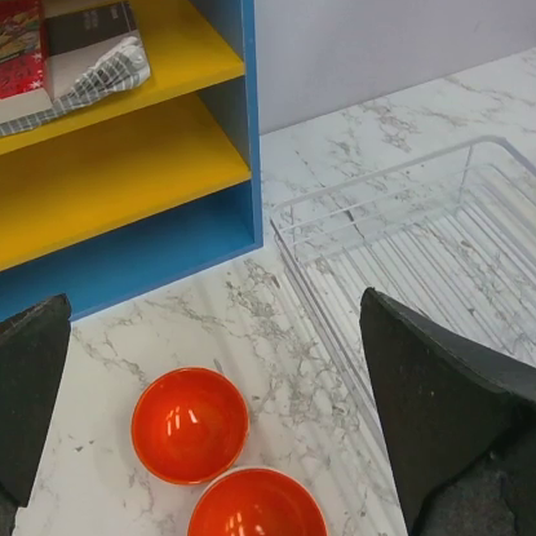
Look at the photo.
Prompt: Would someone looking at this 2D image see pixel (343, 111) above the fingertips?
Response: Yes.

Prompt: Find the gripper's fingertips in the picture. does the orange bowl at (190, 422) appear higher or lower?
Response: In the picture, the orange bowl at (190, 422) appears lower than the gripper's fingertips.

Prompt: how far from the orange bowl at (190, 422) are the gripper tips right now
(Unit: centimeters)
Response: Estimated at 40.1 cm.

